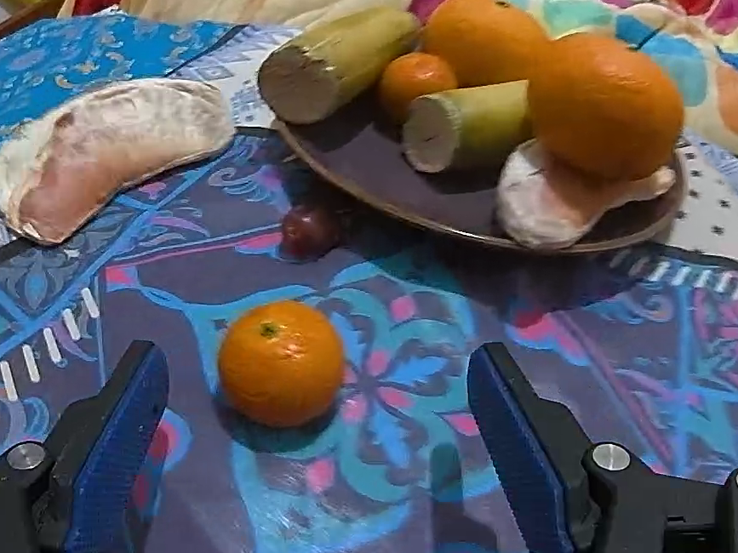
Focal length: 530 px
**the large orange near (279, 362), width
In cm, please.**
Just about 3.1 centimetres.

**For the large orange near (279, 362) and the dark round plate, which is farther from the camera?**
The dark round plate, by depth.

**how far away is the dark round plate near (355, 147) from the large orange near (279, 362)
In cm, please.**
Close to 12.4 centimetres.

